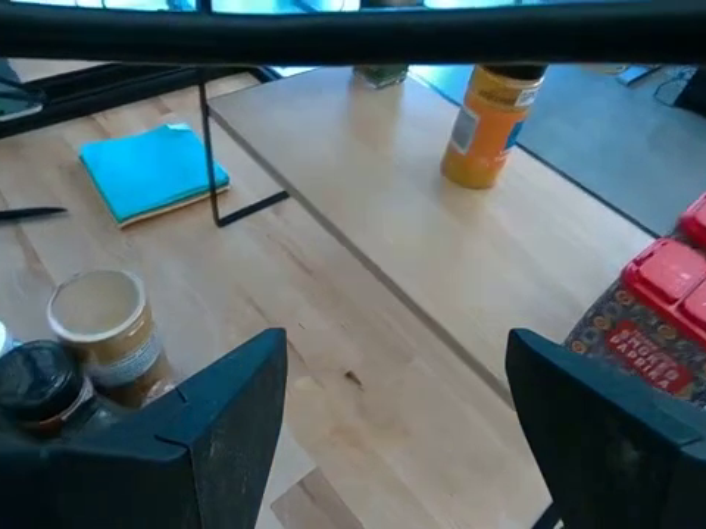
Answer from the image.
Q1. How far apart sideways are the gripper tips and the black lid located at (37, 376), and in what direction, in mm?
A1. Best guess: 194 mm left.

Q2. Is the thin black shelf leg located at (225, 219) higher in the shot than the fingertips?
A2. Yes.

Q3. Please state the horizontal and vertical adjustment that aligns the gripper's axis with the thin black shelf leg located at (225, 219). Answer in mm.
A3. You'd move 150 mm left and 78 mm down.

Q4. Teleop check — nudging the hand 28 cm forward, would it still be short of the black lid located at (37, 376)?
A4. no

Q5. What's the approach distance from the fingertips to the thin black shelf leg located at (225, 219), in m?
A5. 0.405 m along the approach axis.

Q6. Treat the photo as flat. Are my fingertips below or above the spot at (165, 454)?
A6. The fingertips appear above the spot at (165, 454) in the photo.

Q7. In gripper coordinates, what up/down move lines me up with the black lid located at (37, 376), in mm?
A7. You'd move 100 mm down.

